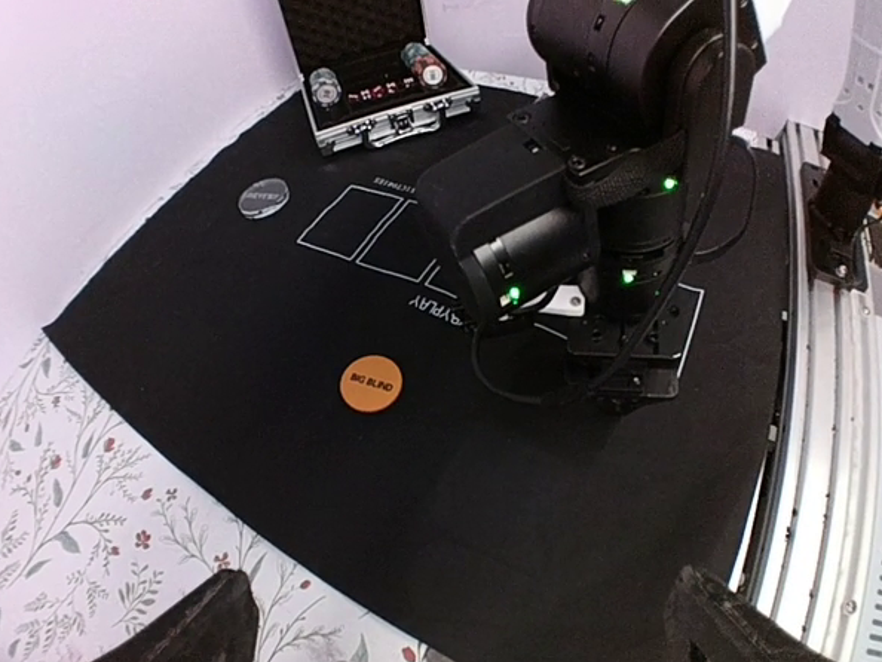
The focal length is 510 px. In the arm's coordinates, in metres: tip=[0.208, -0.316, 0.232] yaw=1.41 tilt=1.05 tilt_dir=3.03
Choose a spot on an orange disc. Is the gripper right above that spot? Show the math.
Orange disc: at (370, 385)
Where the gripper would land: (489, 638)
Offset right in the picture ≈ -0.088 m
Offset up in the picture ≈ 0.184 m
Picture right, in the arm's axes = (cos(yaw), sin(yaw)) = (cos(1.41), sin(1.41)) = (0.160, 0.987)
Picture up, in the arm's axes = (-sin(yaw), cos(yaw)) = (-0.987, 0.160)
Move = offset right × picture right + offset up × picture up = -0.088 × (0.160, 0.987) + 0.184 × (-0.987, 0.160) = (-0.196, -0.057) m
Target = tip + move = (0.208, -0.316) + (-0.196, -0.057) = (0.012, -0.373) m
Length of the move = √((-0.196)² + (-0.057)²) = 0.204 m
Lined up (within 0.02 m)? 0.204 ≥ 0.02, so no
